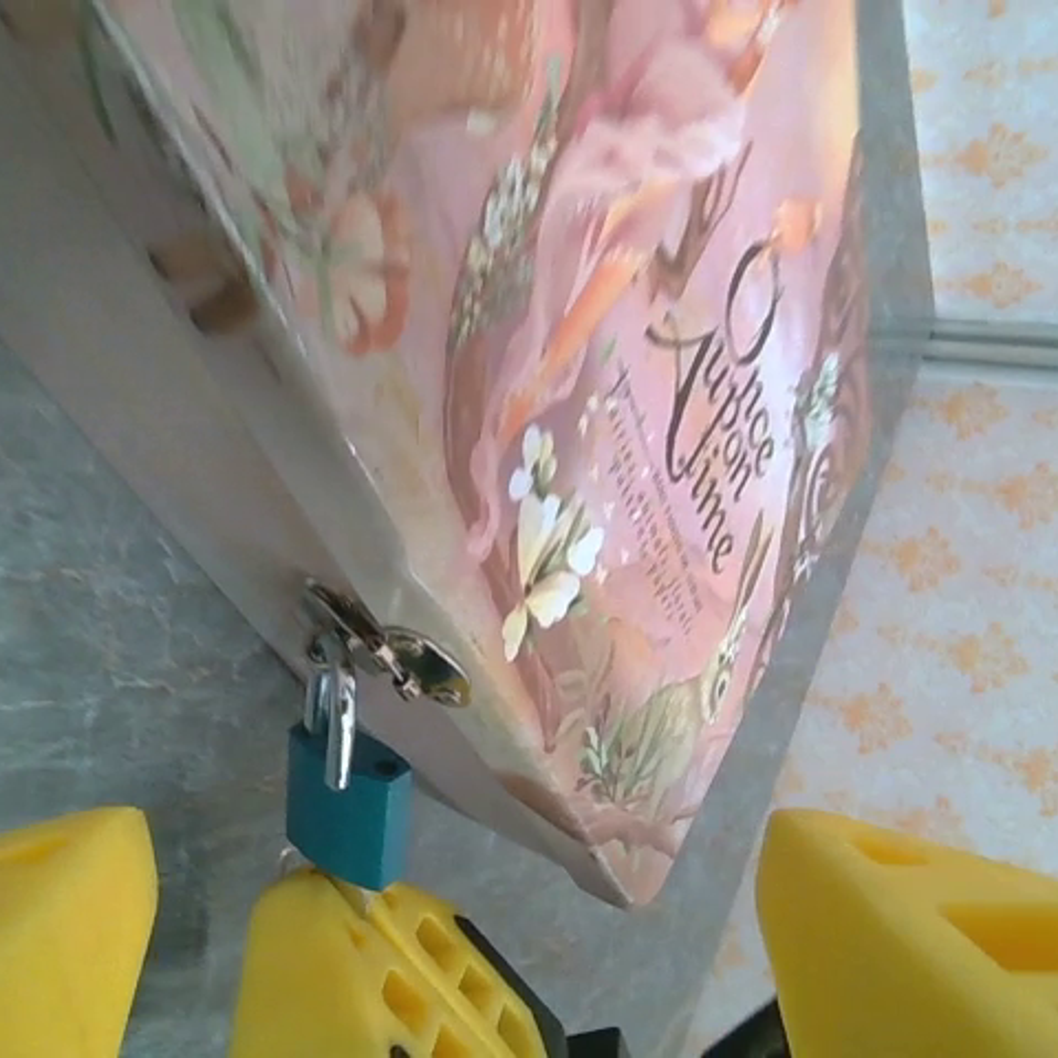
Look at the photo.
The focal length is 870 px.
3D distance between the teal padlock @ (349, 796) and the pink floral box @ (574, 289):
3.6 inches
